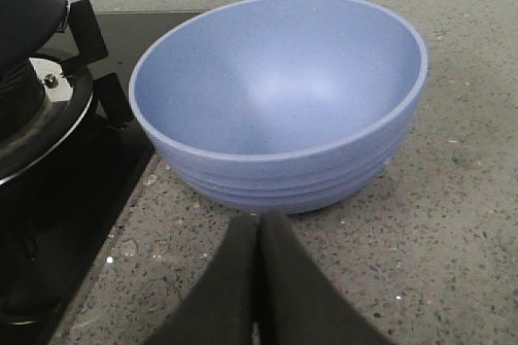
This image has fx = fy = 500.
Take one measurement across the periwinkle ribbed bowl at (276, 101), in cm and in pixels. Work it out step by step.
Actual size: about 13.0 cm
Edge pixels: (131, 103), (416, 103)
Size in the image = 416 - 131 = 285 px
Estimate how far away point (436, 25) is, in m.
0.403
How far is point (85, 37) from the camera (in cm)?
38.0
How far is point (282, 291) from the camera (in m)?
0.080
